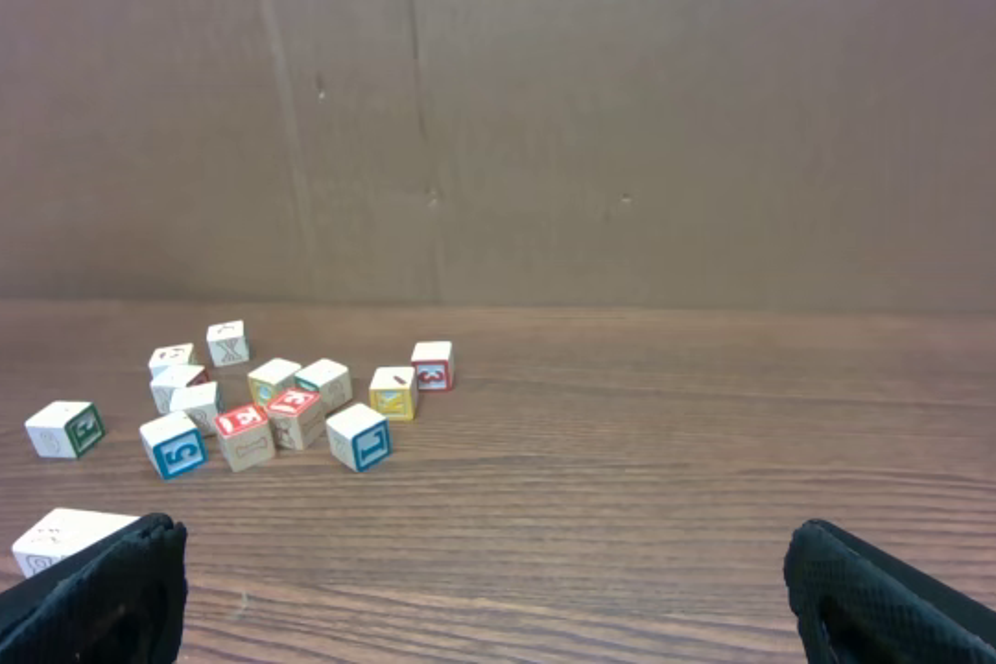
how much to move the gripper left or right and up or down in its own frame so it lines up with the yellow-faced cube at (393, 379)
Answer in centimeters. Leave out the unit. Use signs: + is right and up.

(-8.3, -14.9)

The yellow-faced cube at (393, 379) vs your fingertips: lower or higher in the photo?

Higher

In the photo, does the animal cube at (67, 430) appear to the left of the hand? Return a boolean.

True

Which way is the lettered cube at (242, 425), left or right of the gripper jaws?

left

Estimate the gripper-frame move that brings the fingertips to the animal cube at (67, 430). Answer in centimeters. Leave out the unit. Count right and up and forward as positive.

(-30.9, -16.8, 27.7)

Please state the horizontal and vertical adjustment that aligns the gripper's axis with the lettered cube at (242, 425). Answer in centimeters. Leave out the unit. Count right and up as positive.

(-17.8, -15.5)

